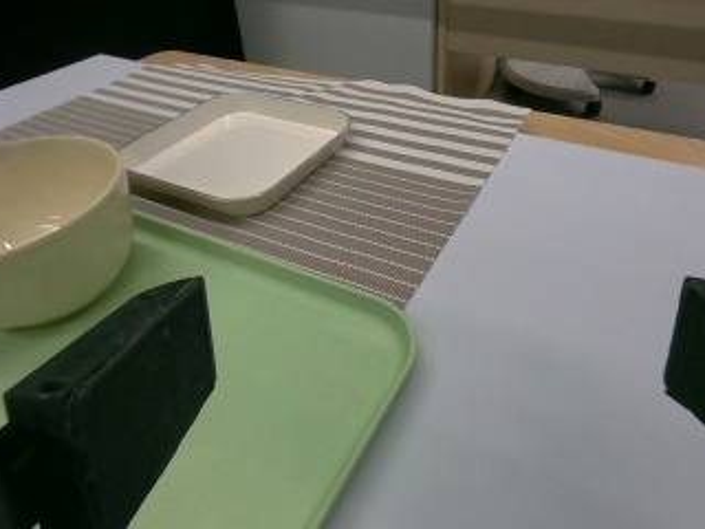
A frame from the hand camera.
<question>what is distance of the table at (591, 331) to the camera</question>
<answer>24.0 centimeters</answer>
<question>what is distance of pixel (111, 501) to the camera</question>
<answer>6.6 centimeters</answer>
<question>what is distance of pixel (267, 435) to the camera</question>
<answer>21.3 centimeters</answer>
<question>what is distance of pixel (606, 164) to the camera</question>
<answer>35.7 centimeters</answer>
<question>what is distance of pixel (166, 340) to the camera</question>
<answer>7.8 centimeters</answer>
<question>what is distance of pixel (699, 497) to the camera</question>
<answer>17.5 centimeters</answer>
